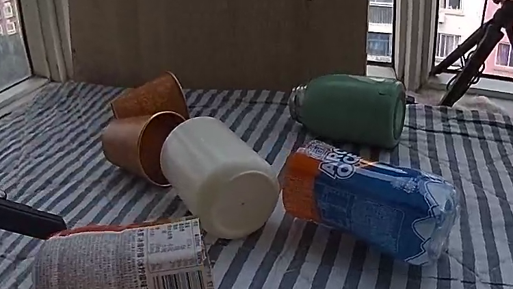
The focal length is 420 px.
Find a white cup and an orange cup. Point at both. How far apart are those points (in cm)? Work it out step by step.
White cup: at (217, 175), depth: about 30.4 cm
Orange cup: at (163, 95), depth: about 48.9 cm
Gap across the image: about 14.6 cm
Depth gap = 48.9 - 30.4 = 18.5 cm
Total distance = sqrt(gap across the image^2 + depth gap^2) = sqrt(14.6^2 + 18.5^2) = 23.6 cm
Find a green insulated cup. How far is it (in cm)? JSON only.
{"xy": [334, 107], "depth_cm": 45.3}
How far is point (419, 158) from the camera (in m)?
0.442
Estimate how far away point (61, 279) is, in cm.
18.9
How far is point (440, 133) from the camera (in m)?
0.494
